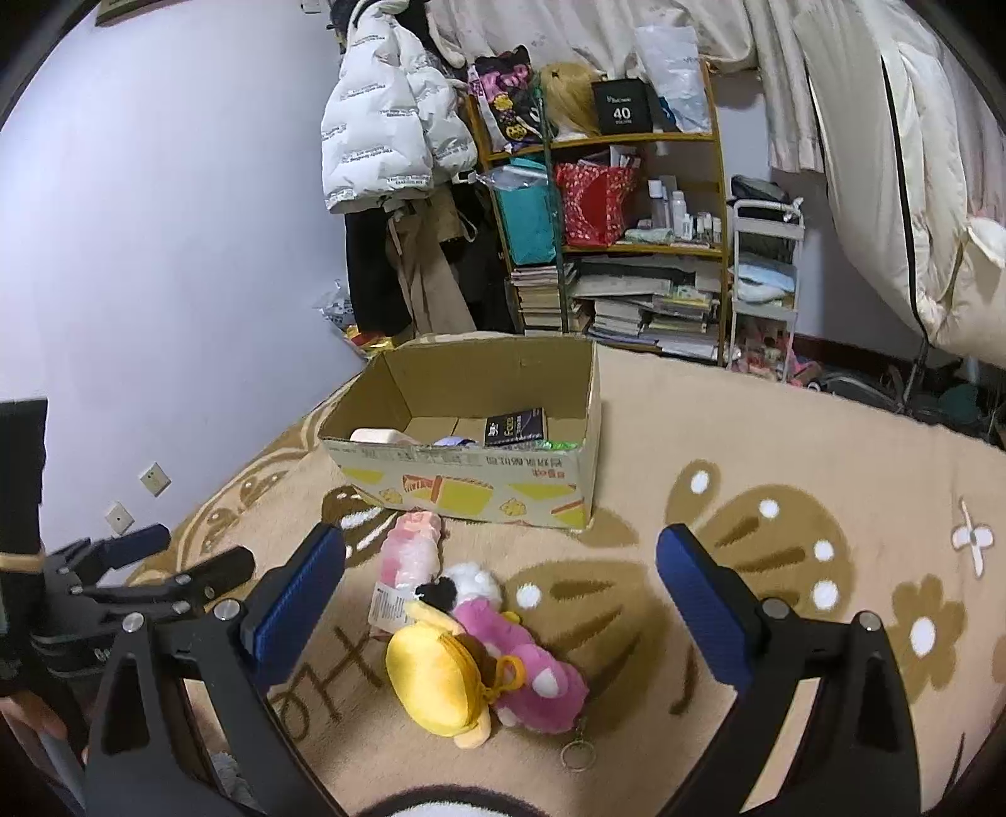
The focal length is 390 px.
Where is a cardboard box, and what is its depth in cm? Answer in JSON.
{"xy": [431, 393], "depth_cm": 45.9}
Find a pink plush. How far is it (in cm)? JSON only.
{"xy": [550, 702], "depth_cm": 18.6}
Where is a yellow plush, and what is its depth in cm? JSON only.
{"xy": [434, 674], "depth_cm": 20.7}
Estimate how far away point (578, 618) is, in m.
0.270
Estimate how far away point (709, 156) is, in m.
0.864
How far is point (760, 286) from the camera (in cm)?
81.6
